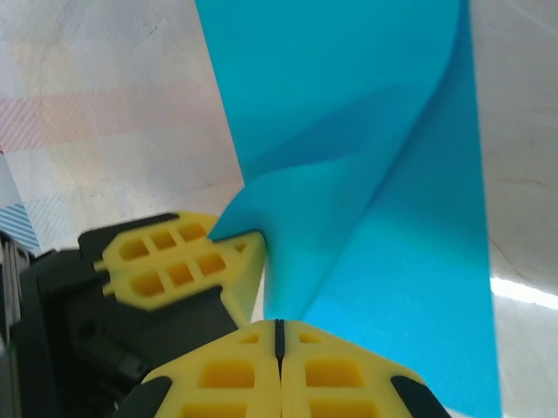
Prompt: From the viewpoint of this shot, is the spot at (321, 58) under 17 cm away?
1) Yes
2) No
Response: 1

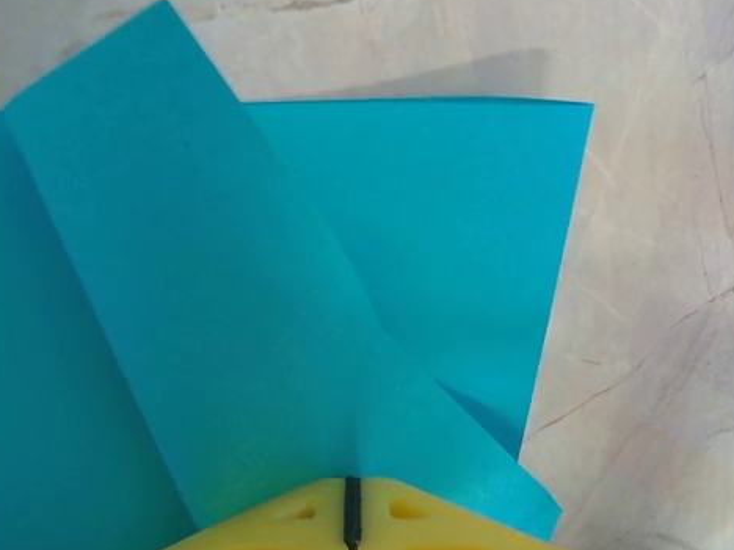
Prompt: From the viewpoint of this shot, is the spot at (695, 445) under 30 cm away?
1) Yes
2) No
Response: 1

